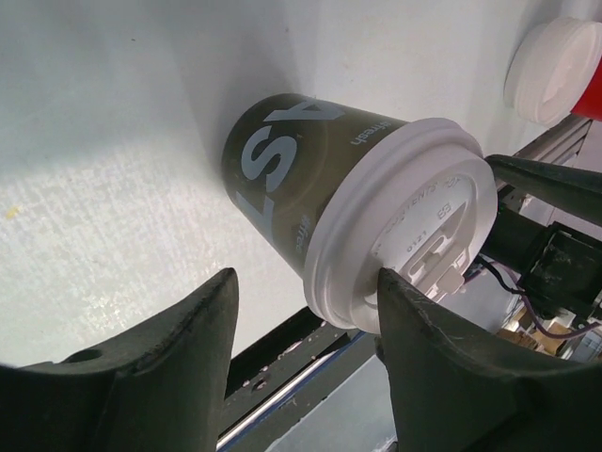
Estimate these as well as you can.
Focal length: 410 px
the spot at (47, 24) z-depth - 13 centimetres
foreground pick, the spot at (203, 32) vs the spot at (470, 398) - the spot at (470, 398)
the spot at (403, 158) z-depth - 13 centimetres
spatial distance the spot at (203, 32) to the spot at (512, 170) - 13 centimetres
the spot at (304, 422) depth - 41 centimetres
camera depth of the spot at (339, 393) - 44 centimetres
depth reading for the spot at (512, 170) - 15 centimetres
